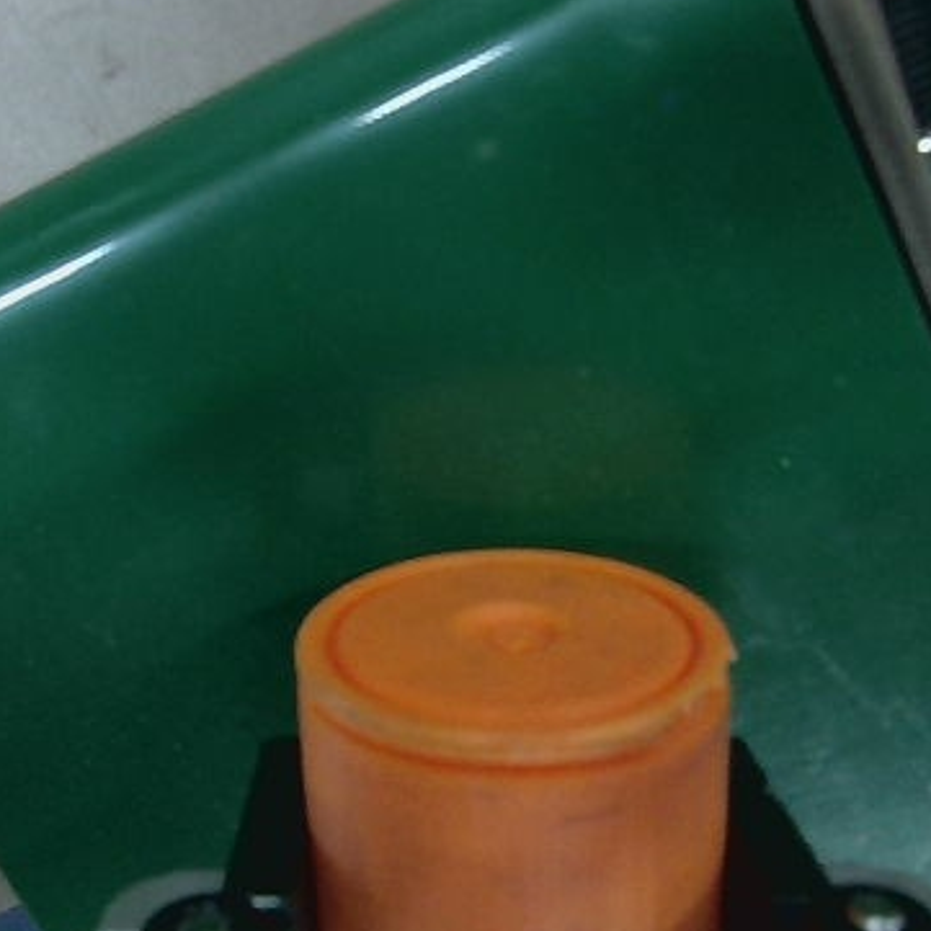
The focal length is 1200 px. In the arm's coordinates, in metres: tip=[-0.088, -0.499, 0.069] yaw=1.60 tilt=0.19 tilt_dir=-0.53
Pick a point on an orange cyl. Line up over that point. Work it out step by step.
Orange cyl: at (511, 713)
Where the gripper would land: (500, 782)
Offset right in the picture ≈ 0.002 m
Offset up in the picture ≈ 0.036 m
Picture right, in the arm's axes = (cos(yaw), sin(yaw)) = (cos(1.60), sin(1.60)) = (-0.029, 1.000)
Picture up, in the arm's axes = (-sin(yaw), cos(yaw)) = (-1.000, -0.029)
Move = offset right · picture right + offset up · picture up = 0.002 · (-0.029, 1.000) + 0.036 · (-1.000, -0.029) = (-0.036, 0.001) m
New position = tip + move = (-0.088, -0.499) + (-0.036, 0.001) = (-0.124, -0.498) m
Distance to move = √((-0.036)² + 0.001²) = 0.036 m
Already lined up (within 0.02 m)? 0.036 ≥ 0.02, so no
